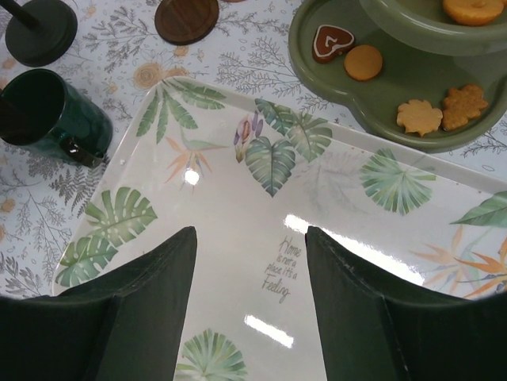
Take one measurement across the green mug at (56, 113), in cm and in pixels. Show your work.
True size: about 8.0 cm
Edge pixels: (43, 154), (67, 83)
Apparent size = sqrt((67 - 43)^2 + (154 - 83)^2) = 75 px
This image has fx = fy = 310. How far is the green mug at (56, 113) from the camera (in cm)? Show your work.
Depth = focal length * true size / apparent size = 310 * 8.0 / 75 = 33.1 cm
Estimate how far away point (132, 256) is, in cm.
34.8
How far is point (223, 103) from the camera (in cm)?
37.2
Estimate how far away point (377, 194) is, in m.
0.316
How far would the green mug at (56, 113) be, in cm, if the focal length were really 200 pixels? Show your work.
Depth = focal length * true size / apparent size = 200 * 8.0 / 75 = 21.3 cm
